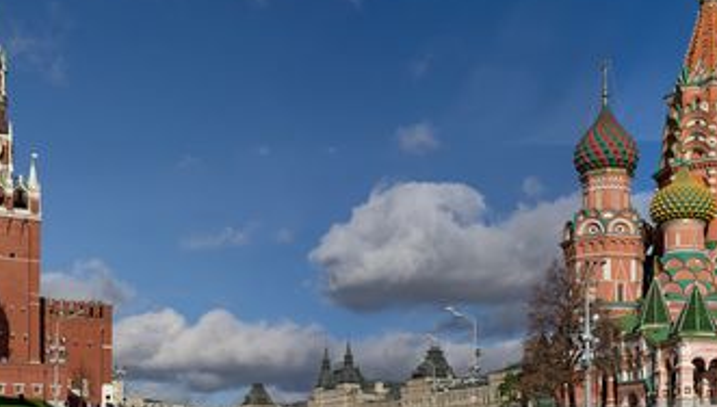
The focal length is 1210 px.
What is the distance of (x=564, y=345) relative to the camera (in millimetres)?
70196

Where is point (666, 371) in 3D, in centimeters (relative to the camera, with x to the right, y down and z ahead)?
(1906, 1042, 7397)

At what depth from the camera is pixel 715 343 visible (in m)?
72.4

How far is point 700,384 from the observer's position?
74.8 meters

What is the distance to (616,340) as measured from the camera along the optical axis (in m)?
76.6

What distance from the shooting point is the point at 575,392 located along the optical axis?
78301mm

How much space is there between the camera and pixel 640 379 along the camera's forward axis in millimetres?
76689

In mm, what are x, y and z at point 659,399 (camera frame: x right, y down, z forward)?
(18274, 11910, 72491)

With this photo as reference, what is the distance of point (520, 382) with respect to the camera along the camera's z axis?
77.5m

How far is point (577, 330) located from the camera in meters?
69.1

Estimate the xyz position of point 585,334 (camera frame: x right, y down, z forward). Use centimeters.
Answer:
(922, 532, 4854)

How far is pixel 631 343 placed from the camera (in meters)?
78.2
